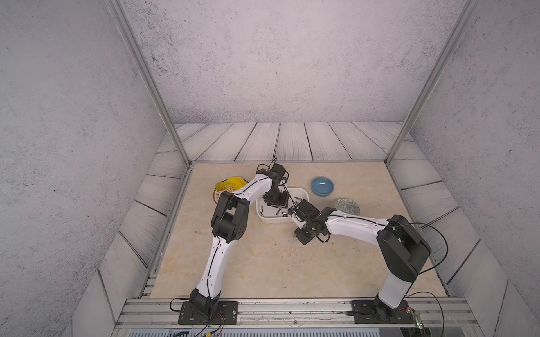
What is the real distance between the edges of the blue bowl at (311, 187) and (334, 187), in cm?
11.5
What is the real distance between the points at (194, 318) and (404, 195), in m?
1.115
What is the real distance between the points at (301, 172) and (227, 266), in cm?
61.7
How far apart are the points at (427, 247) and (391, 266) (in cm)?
9.3
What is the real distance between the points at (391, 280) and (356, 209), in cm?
44.3
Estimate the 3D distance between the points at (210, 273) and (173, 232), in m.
0.421
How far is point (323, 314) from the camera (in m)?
0.755
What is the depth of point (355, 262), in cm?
86.4
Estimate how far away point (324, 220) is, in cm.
64.0
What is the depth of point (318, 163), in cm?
123.7
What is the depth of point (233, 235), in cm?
61.3
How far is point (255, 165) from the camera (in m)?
1.227
